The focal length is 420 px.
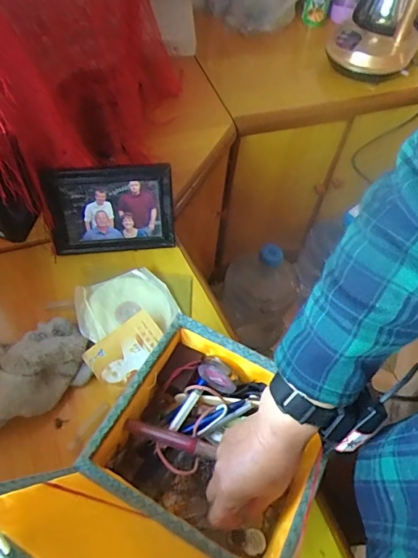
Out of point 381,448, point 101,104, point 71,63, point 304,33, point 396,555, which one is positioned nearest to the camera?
point 396,555

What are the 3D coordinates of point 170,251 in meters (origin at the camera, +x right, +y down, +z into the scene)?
(-0.062, -0.044, 0.665)

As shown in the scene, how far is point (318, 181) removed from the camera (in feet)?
3.899

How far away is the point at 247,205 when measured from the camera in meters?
1.169

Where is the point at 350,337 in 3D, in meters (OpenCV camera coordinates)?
(0.109, 0.045, 0.322)

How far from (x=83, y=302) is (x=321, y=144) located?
784 millimetres

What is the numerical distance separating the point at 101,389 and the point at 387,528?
0.349 m

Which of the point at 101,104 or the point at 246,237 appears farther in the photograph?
the point at 246,237

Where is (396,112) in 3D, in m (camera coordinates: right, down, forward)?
(0.479, -0.423, 1.070)

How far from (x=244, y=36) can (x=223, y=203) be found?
435 millimetres

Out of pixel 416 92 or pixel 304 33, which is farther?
pixel 304 33

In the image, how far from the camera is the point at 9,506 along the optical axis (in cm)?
23.7

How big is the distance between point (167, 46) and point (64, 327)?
742 millimetres

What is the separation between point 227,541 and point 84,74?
0.713 metres

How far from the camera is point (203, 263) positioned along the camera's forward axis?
49.23 inches

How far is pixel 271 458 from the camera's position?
383 mm

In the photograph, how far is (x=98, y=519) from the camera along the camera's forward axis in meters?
0.287

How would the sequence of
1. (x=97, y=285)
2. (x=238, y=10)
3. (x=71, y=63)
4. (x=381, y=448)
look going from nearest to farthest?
1. (x=381, y=448)
2. (x=97, y=285)
3. (x=71, y=63)
4. (x=238, y=10)

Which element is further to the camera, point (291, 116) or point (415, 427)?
point (291, 116)

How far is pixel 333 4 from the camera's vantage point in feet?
3.754

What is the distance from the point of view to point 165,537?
1.088 ft

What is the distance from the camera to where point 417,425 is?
1.016 feet

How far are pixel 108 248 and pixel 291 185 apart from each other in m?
0.678
